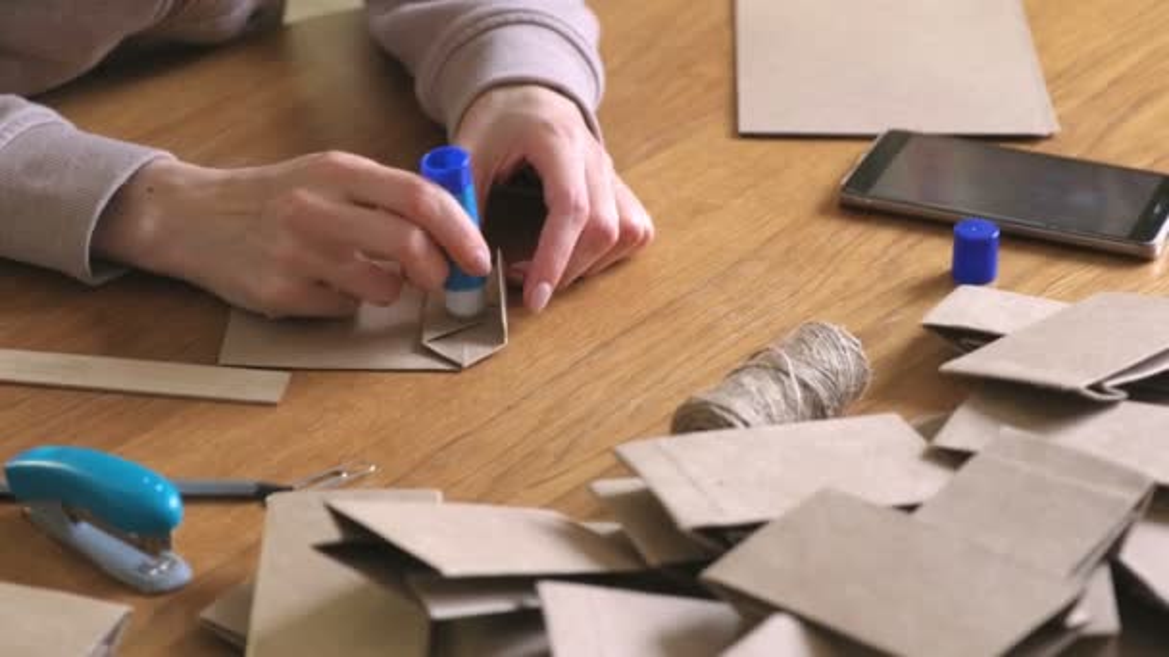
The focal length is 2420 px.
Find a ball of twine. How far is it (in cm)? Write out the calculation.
Pixel: (783, 383)
Opposite edges: (671, 425), (864, 352)
Apparent size = √((864 - 671)² + (425 - 352)²) = 206 px
Physical size ≈ 8.0 cm
Depth = focal length · physical size / apparent size = 2420 · 8.0 / 206 = 94.0 cm
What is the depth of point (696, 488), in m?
0.859
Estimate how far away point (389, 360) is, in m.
1.017
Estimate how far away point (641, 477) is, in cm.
86.8
